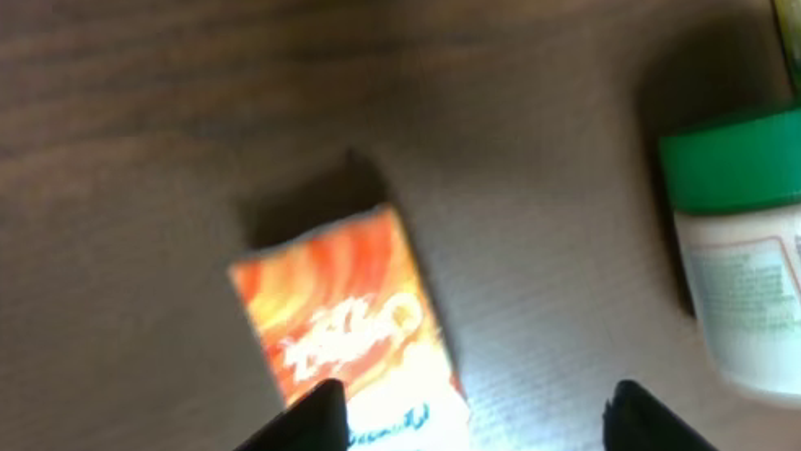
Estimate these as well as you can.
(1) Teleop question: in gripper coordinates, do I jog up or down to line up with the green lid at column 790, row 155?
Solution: In gripper coordinates, pointing straight at the green lid at column 790, row 155 requires the gripper to move up.
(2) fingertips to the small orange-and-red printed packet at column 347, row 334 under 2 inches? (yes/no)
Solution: no
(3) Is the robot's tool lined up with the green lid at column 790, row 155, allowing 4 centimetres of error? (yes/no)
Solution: no
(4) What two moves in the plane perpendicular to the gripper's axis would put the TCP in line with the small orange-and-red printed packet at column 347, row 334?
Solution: It's 0.037 metres left and 0.028 metres down in the gripper's frame.
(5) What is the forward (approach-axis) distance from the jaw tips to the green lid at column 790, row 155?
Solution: 0.059 metres along the approach axis.
